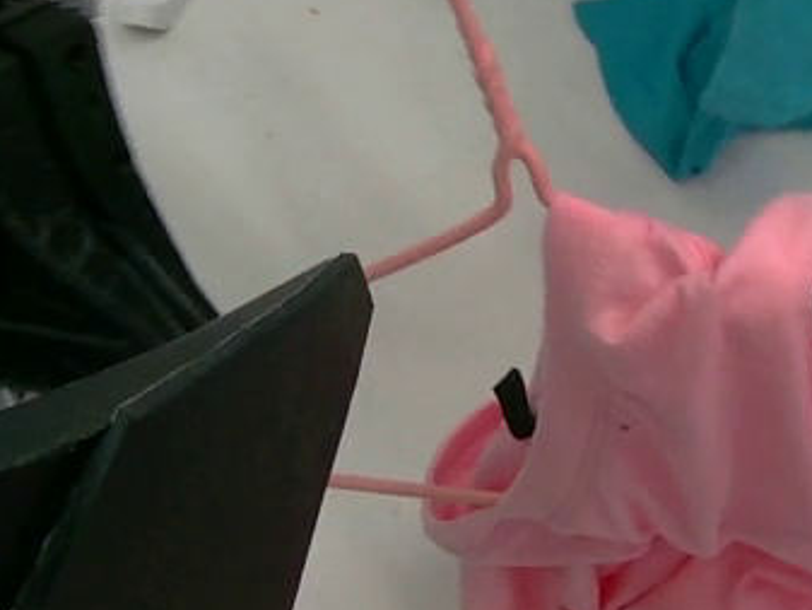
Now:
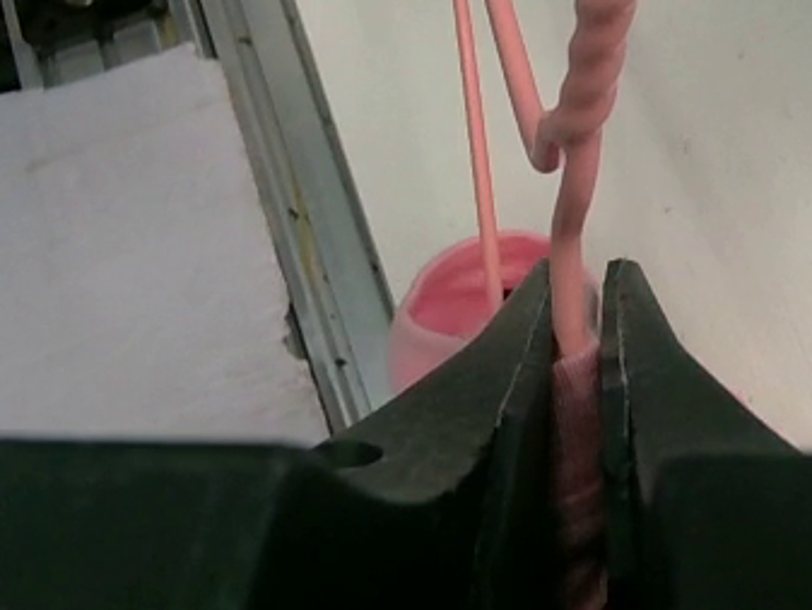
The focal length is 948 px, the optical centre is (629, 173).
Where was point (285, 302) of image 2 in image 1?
out of view
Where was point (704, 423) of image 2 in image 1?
on the gripper
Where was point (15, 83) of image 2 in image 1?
out of view
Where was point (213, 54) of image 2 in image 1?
hidden
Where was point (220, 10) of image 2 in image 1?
hidden
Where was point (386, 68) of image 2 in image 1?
hidden
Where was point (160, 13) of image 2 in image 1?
out of view
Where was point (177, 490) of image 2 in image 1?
on the gripper
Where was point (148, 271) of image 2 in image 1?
out of view
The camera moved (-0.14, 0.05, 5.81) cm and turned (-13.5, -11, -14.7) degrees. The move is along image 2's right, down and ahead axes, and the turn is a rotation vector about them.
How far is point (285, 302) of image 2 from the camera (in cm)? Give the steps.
Match in image 1: out of view, so can't triangulate
Depth ~ 43.0 cm
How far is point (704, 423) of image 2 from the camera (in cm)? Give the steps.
Match in image 1: it moves with the camera, so can't triangulate
Depth ~ 8.4 cm
